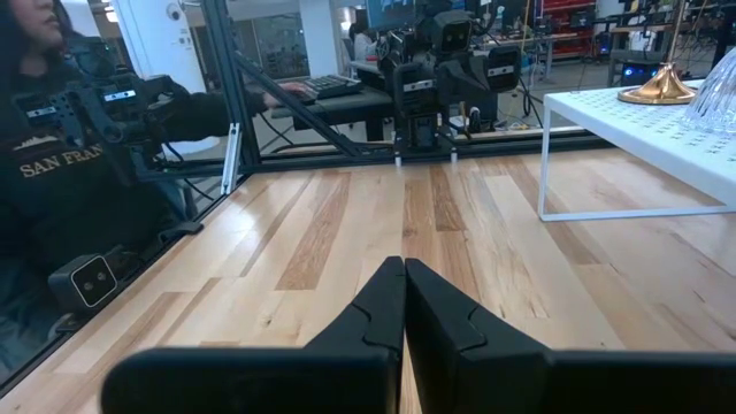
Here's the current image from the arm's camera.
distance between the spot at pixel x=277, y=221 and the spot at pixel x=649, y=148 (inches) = 17.6
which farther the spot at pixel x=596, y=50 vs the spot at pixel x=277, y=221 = spot at pixel x=596, y=50
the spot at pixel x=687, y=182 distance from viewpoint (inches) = 7.8
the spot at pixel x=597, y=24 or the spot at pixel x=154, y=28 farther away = spot at pixel x=597, y=24
